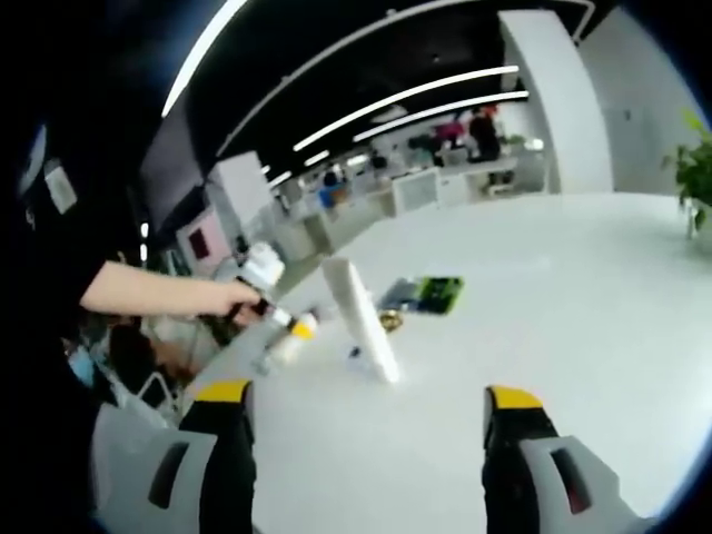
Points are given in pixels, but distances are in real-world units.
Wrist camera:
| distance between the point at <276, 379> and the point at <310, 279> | 17.7 inches |
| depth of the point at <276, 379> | 15.0 inches |
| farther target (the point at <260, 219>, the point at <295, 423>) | The point at <260, 219> |
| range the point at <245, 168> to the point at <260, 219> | 48.1 inches |
